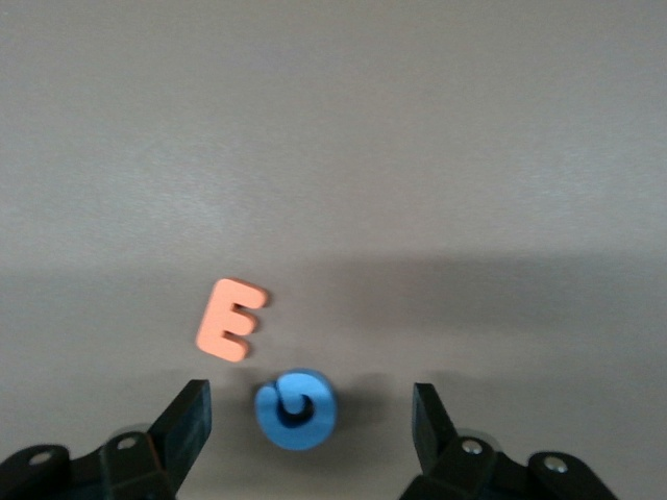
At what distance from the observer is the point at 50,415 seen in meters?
0.17

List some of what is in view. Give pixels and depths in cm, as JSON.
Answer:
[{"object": "round blue letter", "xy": [297, 410], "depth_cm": 16.4}]

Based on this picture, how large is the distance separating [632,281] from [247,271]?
0.16 m

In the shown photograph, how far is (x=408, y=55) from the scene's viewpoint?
167 mm

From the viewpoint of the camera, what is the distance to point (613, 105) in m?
0.17

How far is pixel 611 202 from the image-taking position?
0.549ft

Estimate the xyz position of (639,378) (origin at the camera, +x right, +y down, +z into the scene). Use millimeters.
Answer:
(128, 53, 169)

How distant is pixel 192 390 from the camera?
0.466 ft

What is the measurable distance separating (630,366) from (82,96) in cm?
25.8

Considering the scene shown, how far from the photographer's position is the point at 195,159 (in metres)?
0.17

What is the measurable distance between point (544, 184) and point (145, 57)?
0.18 meters

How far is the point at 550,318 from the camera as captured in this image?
0.554ft

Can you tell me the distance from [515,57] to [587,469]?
5.95 inches

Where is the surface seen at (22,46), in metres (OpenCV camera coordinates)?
(-0.132, -0.088, 0.169)

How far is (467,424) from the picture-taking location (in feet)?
0.56
